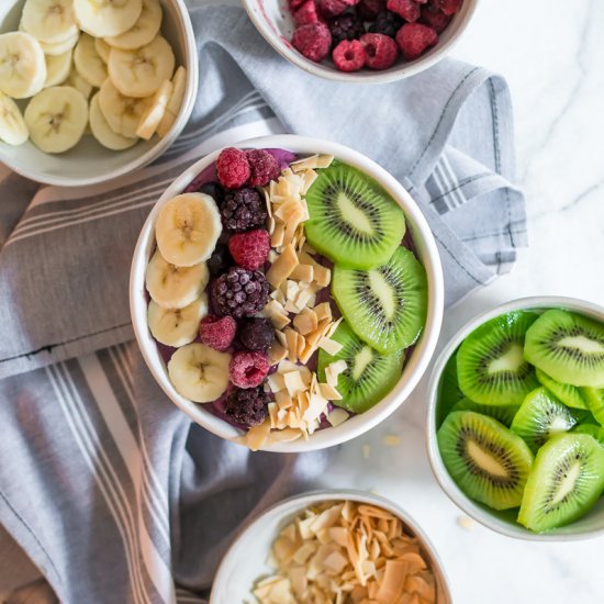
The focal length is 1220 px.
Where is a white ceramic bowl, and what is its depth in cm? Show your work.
Pixel: (409, 368)
Endpoints: (132, 309), (442, 289)
Size in the image = √((442 - 132)² + (309 - 289)²) = 311 px
Actual size ≈ 14.4 cm
Distance = focal length × actual size / size in the image = 1220 × 14.4 / 311 = 56.5 cm
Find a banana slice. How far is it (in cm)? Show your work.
Pixel: (188, 228)
Endpoints: (175, 264), (202, 193)
Size in the image = √((202 - 175)² + (264 - 193)²) = 76 px
Actual size ≈ 3.4 cm
Distance = focal length × actual size / size in the image = 1220 × 3.4 / 76 = 54.6 cm
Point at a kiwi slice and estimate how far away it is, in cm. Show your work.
Pixel: (384, 301)
Endpoints: (337, 265), (415, 340)
Size in the image = √((415 - 337)² + (340 - 265)²) = 108 px
Actual size ≈ 5.1 cm
Distance = focal length × actual size / size in the image = 1220 × 5.1 / 108 = 57.6 cm
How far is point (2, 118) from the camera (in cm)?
60.6
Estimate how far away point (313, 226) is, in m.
0.56
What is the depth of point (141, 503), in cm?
63.5
